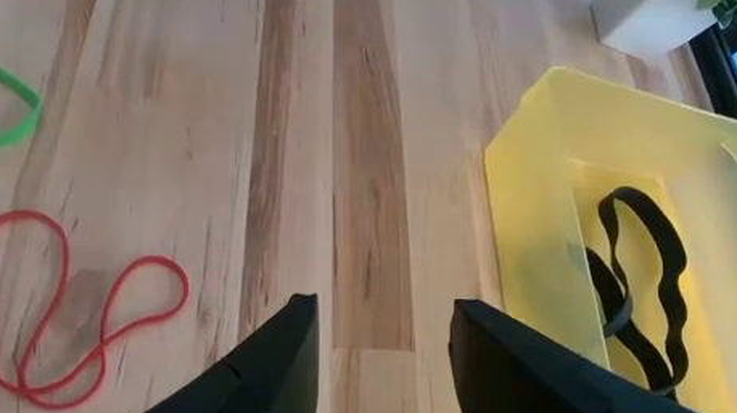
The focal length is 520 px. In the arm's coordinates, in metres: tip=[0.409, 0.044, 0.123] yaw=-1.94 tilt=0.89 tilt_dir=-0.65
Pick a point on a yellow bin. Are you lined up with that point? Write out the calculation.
Yellow bin: pixel (594, 135)
Going straight down, the gripper lands at: (265, 402)
Gap right in the picture ≈ 0.193 m
Gap up in the picture ≈ 0.170 m
Picture right, in the arm's axes = (cos(yaw), sin(yaw)) = (cos(-1.94), sin(-1.94)) = (-0.361, -0.933)
Picture up, in the arm's axes = (-sin(yaw), cos(yaw)) = (0.933, -0.361)
Move = gap right * picture right + gap up * picture up = 0.193 * (-0.361, -0.933) + 0.170 * (0.933, -0.361) = (0.089, -0.241) m
New position = tip + move = (0.409, 0.044) + (0.089, -0.241) = (0.498, -0.197) m
Distance to move = sqrt(0.089^2 + (-0.241)^2) = 0.257 m
Lined up (within 0.02 m)? 0.257 >= 0.02, so no
